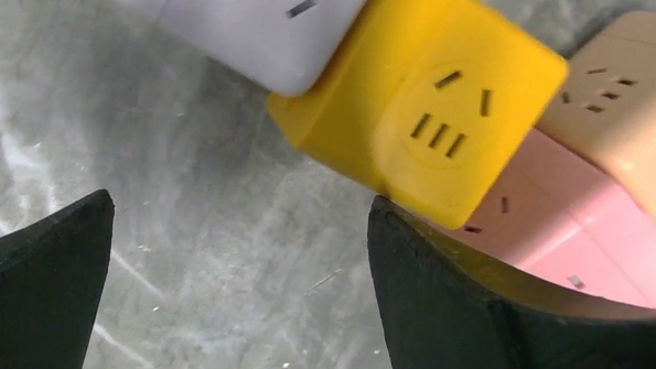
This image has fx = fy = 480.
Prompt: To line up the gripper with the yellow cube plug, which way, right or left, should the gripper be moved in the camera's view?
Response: right

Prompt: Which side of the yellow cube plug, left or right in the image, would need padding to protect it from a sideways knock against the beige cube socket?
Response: right

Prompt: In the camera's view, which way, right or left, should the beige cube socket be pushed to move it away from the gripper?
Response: right

